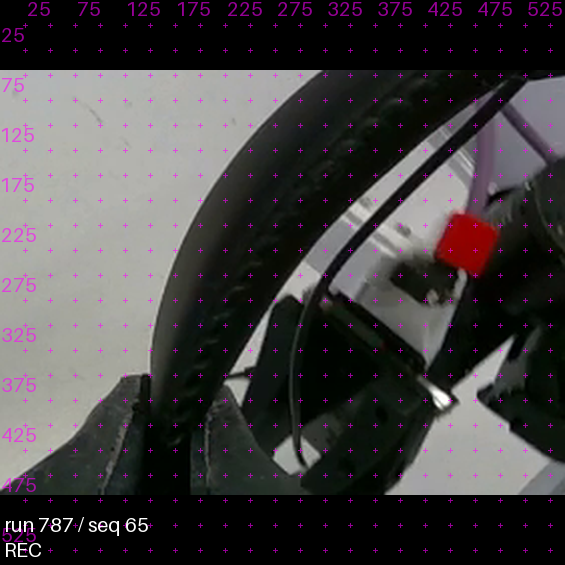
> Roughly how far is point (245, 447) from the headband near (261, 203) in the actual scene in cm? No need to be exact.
about 3 cm
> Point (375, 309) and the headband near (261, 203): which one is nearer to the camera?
the headband near (261, 203)
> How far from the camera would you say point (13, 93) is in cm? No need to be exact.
about 66 cm
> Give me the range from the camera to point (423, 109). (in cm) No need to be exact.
about 10 cm
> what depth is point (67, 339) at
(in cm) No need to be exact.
about 58 cm
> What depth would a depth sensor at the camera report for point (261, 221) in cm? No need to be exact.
about 10 cm
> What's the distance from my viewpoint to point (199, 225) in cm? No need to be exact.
about 12 cm
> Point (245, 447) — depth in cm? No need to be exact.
about 10 cm
